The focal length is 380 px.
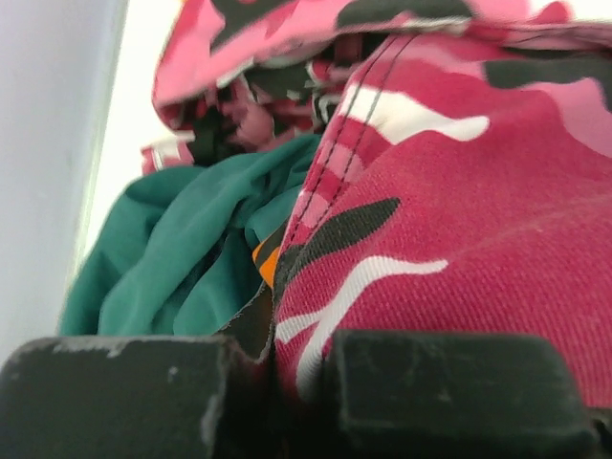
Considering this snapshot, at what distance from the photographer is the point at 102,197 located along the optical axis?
15.90 inches

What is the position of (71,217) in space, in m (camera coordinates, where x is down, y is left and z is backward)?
(-0.017, 0.290, -0.458)

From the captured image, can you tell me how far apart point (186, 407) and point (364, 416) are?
1.5 cm

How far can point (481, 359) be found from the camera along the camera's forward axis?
34mm

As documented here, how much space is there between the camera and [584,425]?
0.030 metres

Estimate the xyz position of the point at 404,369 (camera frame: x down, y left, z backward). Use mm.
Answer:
(12, -9, -33)

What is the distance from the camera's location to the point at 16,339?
440mm

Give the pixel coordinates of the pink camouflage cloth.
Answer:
(459, 239)

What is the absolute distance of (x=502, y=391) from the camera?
3.2 centimetres

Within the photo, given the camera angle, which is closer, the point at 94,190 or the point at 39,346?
the point at 39,346

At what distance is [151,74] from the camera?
1.238 feet

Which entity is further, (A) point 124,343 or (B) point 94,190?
(B) point 94,190

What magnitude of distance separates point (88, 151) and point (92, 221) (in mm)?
89

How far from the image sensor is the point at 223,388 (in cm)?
3.4

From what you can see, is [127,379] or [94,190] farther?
[94,190]

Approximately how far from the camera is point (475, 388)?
3.2 centimetres
